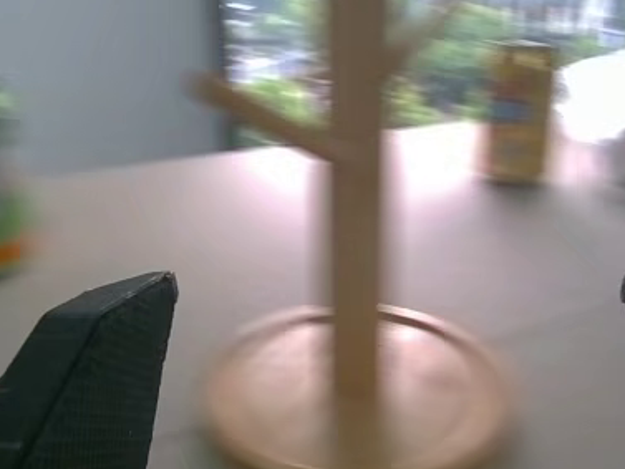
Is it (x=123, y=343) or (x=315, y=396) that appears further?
(x=315, y=396)

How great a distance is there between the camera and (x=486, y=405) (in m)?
0.25

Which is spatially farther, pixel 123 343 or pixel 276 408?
pixel 276 408

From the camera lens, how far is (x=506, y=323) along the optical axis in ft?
1.03

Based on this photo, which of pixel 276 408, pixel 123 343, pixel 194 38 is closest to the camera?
pixel 123 343

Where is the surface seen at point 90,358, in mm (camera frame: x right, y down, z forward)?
(-24, 14, 72)

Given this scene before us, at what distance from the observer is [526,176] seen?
52.0 centimetres

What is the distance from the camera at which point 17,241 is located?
0.39 metres

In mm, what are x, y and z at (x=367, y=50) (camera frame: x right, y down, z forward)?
(17, -55, 196)

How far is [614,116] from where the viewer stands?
531 mm

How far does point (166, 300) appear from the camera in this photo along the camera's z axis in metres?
0.10

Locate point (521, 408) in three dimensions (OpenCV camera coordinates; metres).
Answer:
(0.083, 0.070, 0.255)

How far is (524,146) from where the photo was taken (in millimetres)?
511

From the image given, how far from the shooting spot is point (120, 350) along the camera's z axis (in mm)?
80

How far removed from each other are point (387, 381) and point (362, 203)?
76mm

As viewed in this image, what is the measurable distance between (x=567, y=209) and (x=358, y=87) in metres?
0.31

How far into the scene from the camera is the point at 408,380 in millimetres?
256

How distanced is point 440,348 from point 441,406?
0.04 m

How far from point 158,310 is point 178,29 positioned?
743mm

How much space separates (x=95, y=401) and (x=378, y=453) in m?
0.17

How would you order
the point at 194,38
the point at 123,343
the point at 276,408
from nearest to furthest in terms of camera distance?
1. the point at 123,343
2. the point at 276,408
3. the point at 194,38

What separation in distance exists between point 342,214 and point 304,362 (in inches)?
2.95
